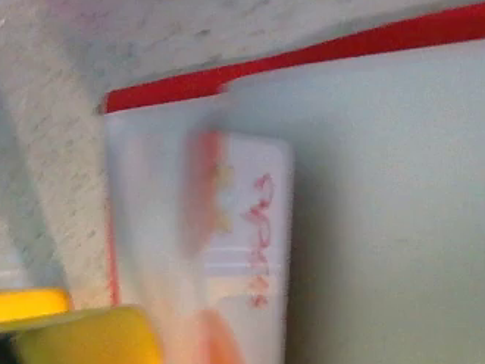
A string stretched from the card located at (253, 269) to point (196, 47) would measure six centimetres.
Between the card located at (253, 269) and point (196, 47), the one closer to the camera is the card located at (253, 269).
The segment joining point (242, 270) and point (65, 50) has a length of thirteen centimetres.
